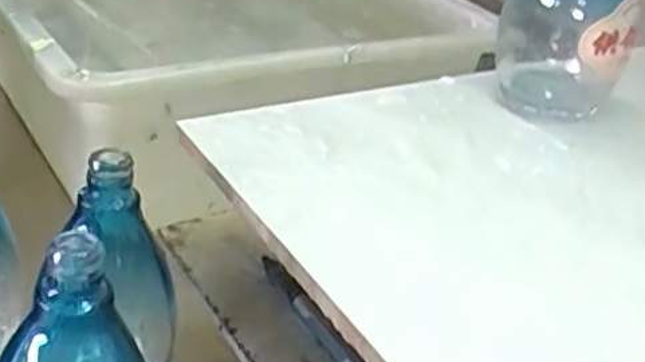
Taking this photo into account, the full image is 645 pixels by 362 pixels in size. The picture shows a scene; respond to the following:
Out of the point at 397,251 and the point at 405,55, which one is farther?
the point at 405,55

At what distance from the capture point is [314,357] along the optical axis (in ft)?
1.334

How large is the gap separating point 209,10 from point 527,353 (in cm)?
56.3

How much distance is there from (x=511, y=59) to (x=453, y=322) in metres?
0.246

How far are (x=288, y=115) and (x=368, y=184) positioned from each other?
3.26 inches

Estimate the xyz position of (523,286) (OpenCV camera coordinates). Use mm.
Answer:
(88, 46, 375)

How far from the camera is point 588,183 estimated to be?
0.447m

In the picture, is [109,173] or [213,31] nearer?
[109,173]

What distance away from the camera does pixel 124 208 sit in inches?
15.47

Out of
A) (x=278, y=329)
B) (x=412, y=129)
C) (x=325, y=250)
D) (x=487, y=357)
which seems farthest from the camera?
(x=412, y=129)

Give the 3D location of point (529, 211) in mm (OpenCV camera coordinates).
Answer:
(103, 15, 423)

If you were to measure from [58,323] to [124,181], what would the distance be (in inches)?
3.70

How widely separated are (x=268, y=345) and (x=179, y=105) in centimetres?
19.0

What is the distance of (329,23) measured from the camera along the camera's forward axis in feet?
2.548

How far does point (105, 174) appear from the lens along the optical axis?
38.2 cm

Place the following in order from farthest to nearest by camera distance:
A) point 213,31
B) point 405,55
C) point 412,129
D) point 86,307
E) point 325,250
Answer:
point 213,31 > point 405,55 > point 412,129 > point 325,250 > point 86,307

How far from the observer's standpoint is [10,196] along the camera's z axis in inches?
27.74

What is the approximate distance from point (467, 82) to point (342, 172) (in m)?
0.166

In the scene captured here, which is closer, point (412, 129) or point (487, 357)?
point (487, 357)

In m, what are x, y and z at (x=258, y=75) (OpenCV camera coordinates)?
(-0.043, -0.070, 0.538)

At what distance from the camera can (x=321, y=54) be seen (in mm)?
561

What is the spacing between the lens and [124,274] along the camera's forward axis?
424mm

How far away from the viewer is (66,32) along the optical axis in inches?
27.79
